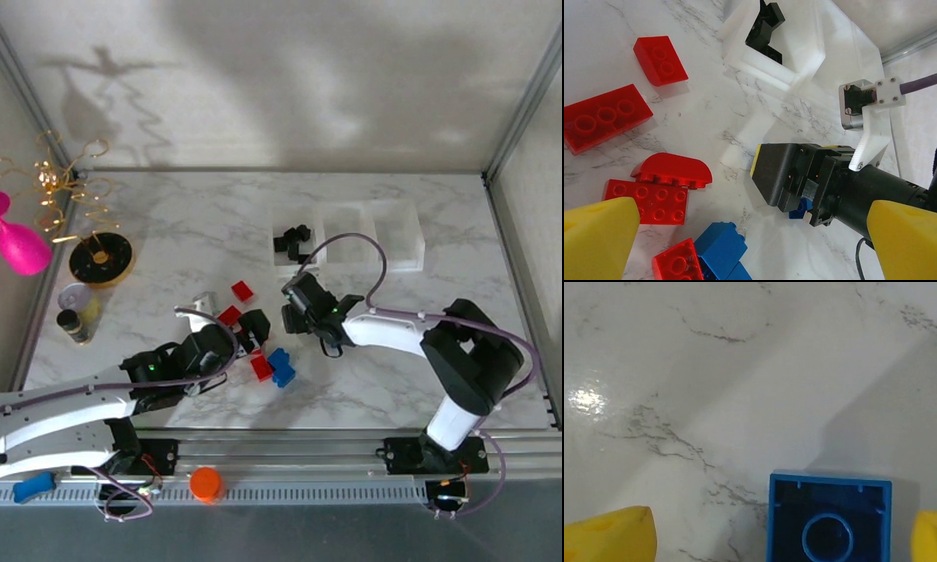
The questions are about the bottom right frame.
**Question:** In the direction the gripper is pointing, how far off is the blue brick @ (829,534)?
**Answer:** The approach depth from the fingertips to the blue brick @ (829,534) is about 0.007 meters.

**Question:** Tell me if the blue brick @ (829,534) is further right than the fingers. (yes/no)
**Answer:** yes

